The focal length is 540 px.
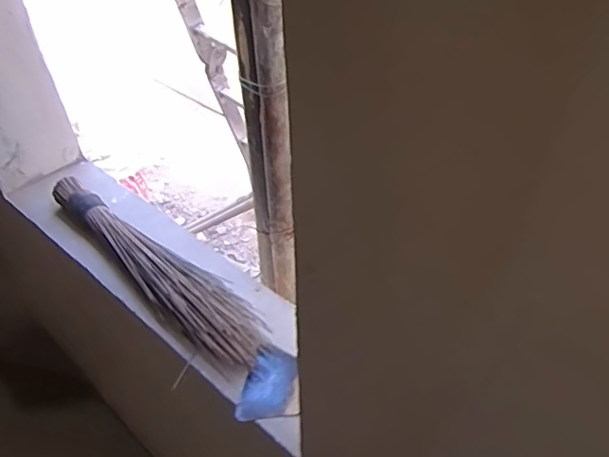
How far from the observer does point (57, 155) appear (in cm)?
108.7

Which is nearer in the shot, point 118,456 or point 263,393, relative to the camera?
point 263,393

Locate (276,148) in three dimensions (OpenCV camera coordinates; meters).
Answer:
(-0.039, -0.112, 0.750)

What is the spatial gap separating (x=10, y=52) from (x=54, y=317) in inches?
36.85

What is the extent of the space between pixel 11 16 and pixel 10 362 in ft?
3.668

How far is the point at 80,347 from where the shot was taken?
1.688m

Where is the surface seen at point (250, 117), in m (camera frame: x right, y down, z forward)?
(-0.079, -0.162, 0.779)

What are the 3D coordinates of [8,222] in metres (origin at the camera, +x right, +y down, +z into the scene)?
(-0.861, -0.018, 1.559)

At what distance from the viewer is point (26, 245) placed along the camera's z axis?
5.250 ft

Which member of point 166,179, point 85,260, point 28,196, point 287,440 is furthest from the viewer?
point 166,179

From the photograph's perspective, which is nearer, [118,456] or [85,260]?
[85,260]

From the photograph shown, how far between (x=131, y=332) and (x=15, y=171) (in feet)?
2.637

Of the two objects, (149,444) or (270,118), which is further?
(149,444)

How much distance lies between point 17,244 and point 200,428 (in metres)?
0.797

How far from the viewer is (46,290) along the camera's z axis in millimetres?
1657

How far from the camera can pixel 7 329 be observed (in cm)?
165.3

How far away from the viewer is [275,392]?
72.4 cm

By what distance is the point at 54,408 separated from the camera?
1.680 meters

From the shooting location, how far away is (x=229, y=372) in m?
0.740

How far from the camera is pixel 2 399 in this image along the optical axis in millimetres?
1652

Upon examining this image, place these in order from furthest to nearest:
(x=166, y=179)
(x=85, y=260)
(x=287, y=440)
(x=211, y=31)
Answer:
1. (x=166, y=179)
2. (x=211, y=31)
3. (x=85, y=260)
4. (x=287, y=440)

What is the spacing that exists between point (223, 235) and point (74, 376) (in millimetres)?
974

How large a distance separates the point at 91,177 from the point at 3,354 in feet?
2.973
